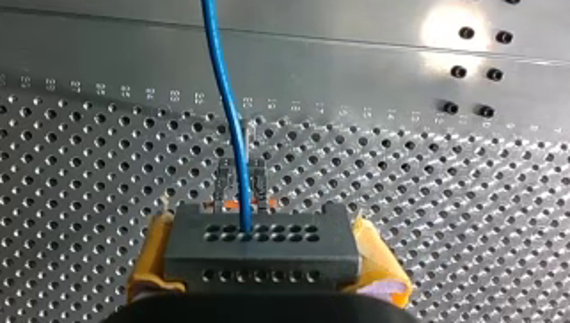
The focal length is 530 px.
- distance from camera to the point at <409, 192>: 47.2cm.
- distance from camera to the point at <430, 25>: 42.9cm.
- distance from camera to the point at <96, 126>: 43.5cm.
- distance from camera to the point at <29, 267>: 47.1cm.
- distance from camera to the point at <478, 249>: 49.3cm.
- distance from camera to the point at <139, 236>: 46.8cm.
